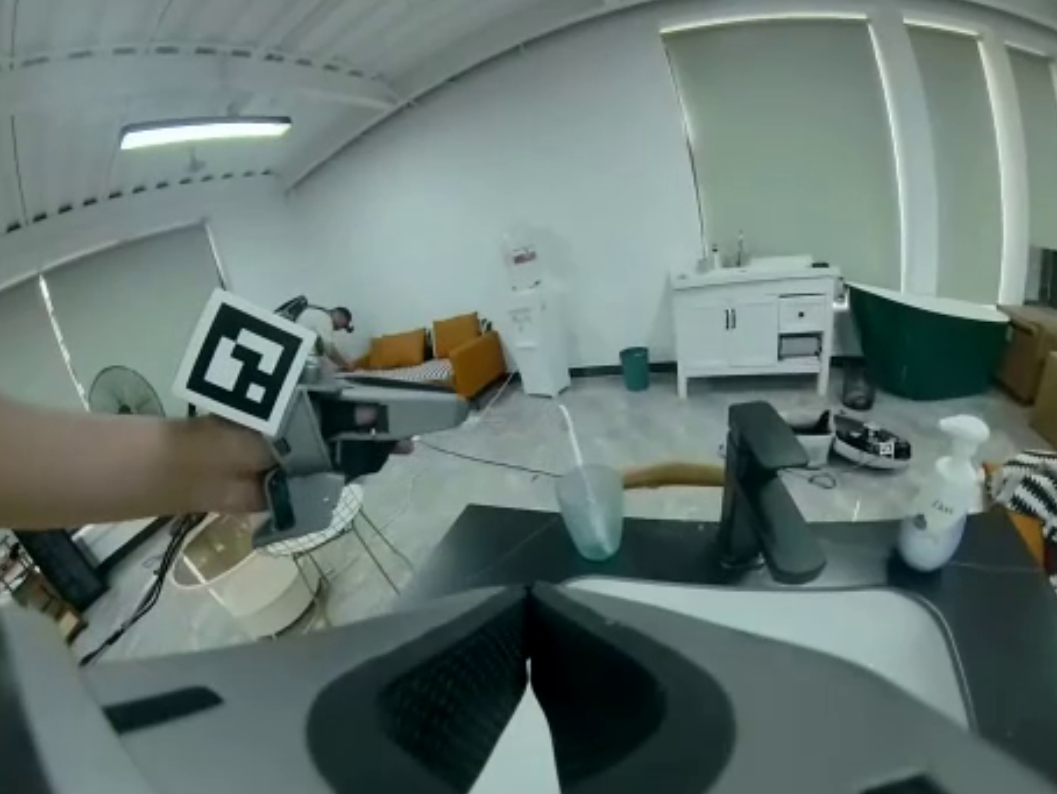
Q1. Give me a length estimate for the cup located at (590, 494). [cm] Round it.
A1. 11

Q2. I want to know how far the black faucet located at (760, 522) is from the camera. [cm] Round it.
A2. 25

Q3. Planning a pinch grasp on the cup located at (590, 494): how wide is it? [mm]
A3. 71

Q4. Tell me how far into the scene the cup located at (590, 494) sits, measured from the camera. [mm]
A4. 383

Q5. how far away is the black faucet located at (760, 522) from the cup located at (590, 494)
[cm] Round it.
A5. 18

